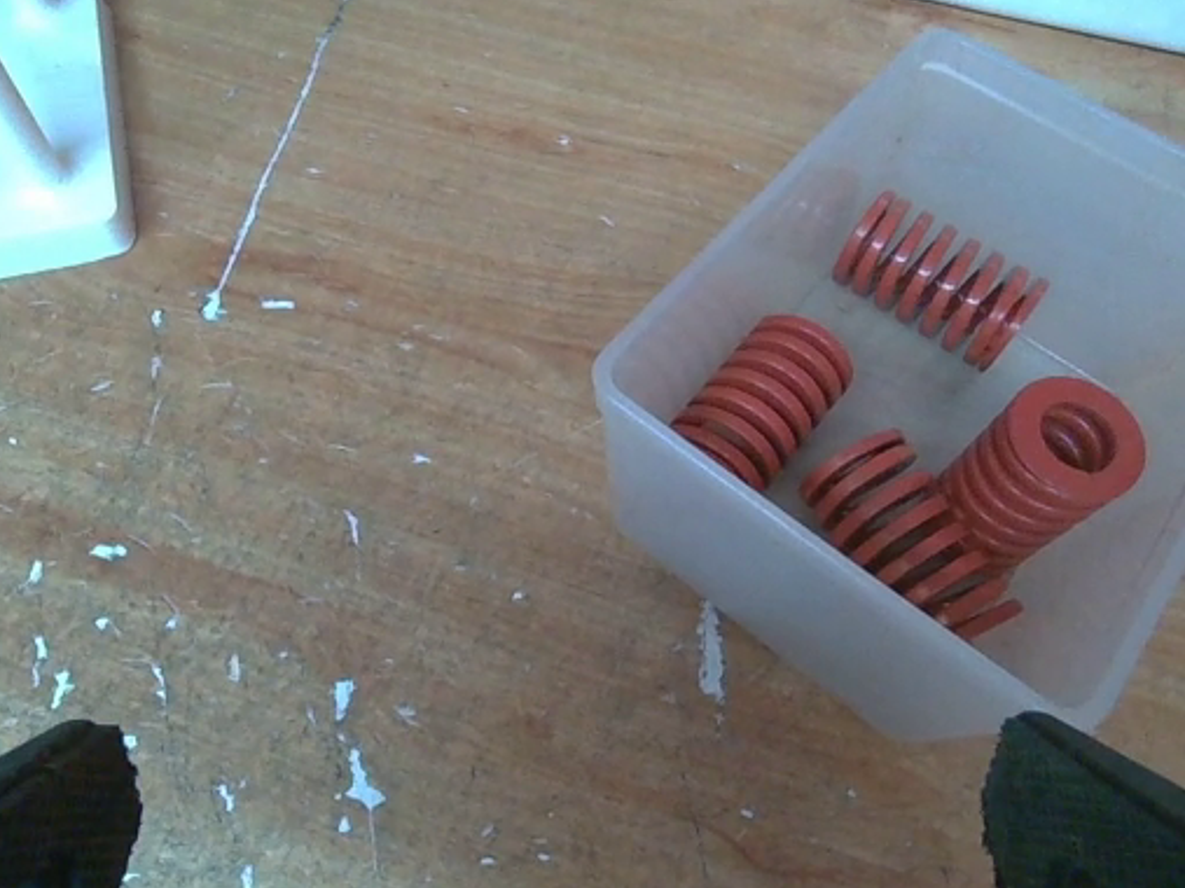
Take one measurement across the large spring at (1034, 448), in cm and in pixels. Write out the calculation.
True size ≈ 2.9 cm
Edge pixels: (1008, 408), (1081, 519)
Size in pixels = √((1081 - 1008)² + (519 - 408)²) = 133 px
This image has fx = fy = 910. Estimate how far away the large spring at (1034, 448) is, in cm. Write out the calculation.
Depth = focal length · true size / size in pixels = 910 · 2.9 / 133 = 19.8 cm
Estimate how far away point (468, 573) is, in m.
0.233
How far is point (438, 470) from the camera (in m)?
0.246
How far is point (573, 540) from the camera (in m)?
0.238
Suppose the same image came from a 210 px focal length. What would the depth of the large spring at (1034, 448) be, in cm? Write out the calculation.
Depth = focal length · true size / size in pixels = 210 · 2.9 / 133 = 4.6 cm
